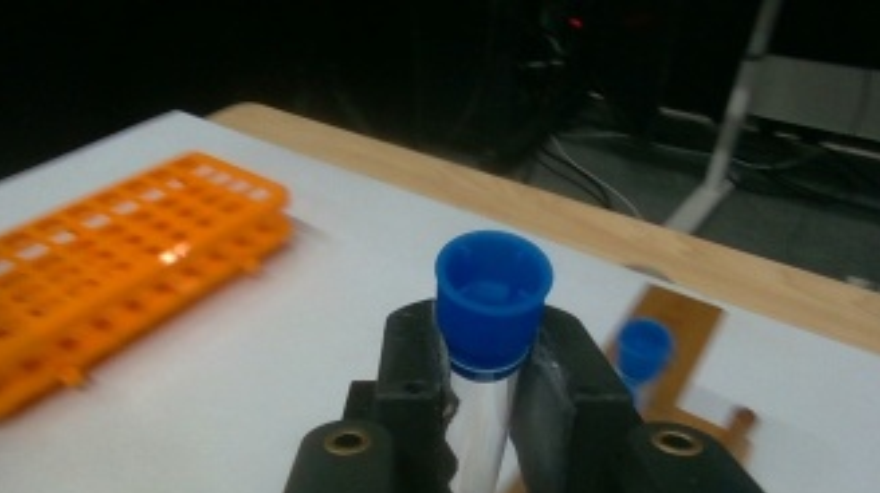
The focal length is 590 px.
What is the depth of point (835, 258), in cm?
143.7
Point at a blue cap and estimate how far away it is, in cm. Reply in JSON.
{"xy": [495, 269], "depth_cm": 7.6}
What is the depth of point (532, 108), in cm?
185.7
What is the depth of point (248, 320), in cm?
39.2
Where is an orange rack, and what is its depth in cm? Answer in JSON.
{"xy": [60, 288], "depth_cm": 34.6}
